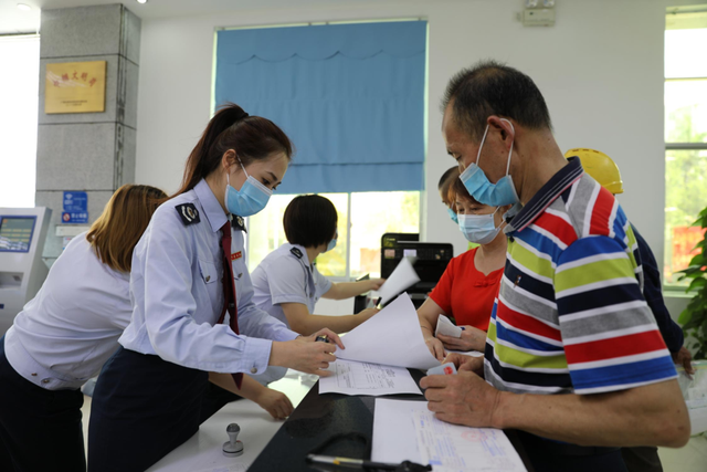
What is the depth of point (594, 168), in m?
1.62
